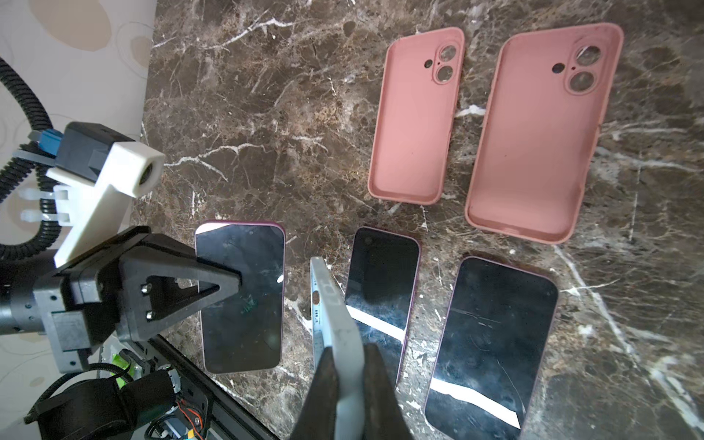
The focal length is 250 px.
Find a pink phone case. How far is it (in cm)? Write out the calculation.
Location: (419, 99)
Edges: (379, 107), (453, 118)
Size in the image = √((453 − 379)² + (118 − 107)²) = 75 px
Actual size ≈ 7.5 cm
Depth = focal length × actual size / size in the image = 250 × 7.5 / 75 = 25.0 cm
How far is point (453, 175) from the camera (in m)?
0.23
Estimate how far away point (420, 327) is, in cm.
23.7
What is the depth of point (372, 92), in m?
0.27
